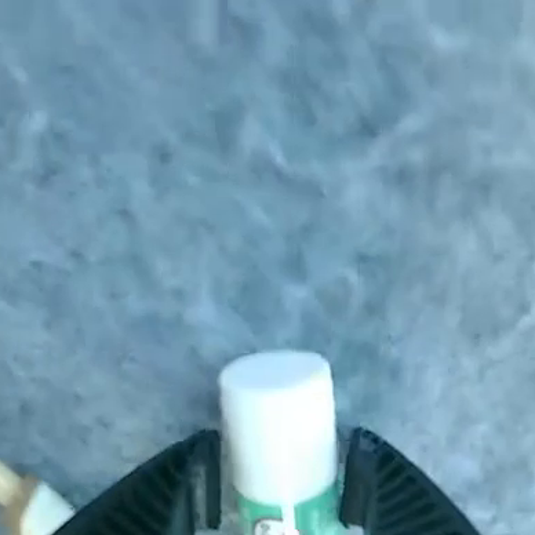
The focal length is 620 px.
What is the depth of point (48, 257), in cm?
11.3
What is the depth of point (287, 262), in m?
0.113
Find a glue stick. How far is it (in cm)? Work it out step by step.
Location: (279, 403)
Endpoints: (240, 511), (336, 504)
Size in pixels = √((336 - 240)² + (511 - 504)²) = 96 px
Real size ≈ 1.7 cm
Distance = focal length × real size / size in pixels = 620 × 1.7 / 96 = 11.0 cm
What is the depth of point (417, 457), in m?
0.126
